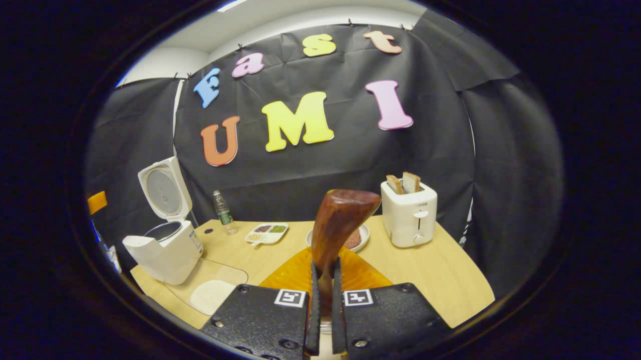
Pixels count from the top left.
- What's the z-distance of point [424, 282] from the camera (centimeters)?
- It's roughly 23cm from the lens.
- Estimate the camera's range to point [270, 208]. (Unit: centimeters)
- It's roughly 84cm from the lens.
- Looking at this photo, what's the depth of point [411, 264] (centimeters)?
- 30cm, roughly.
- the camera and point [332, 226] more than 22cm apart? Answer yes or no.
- no
